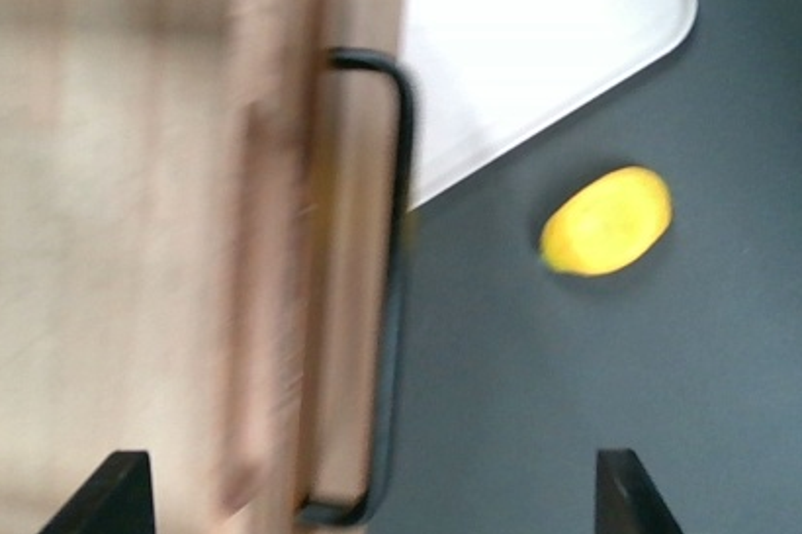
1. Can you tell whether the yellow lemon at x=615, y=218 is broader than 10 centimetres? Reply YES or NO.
NO
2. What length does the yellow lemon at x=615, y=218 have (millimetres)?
Approx. 85 millimetres
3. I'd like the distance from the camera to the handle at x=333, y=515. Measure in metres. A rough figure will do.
Approx. 0.26 metres
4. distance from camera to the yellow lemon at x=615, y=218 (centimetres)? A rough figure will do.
Approx. 45 centimetres
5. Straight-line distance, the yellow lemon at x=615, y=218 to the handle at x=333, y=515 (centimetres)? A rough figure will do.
Approx. 26 centimetres
